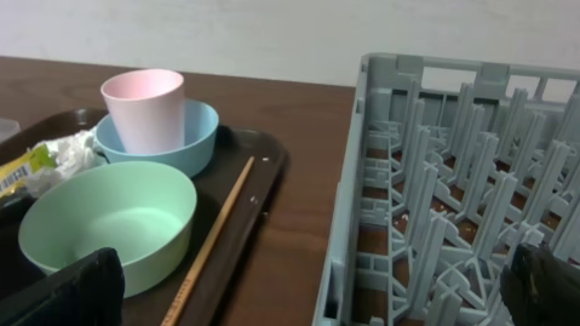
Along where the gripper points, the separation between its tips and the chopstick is 12.7 cm.
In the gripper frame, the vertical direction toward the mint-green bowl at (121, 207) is down.
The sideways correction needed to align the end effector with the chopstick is 8.8 cm left.
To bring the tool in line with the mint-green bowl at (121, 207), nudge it left.
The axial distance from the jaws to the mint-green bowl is 20.8 cm.
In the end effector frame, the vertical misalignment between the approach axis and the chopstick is 14.2 cm down.
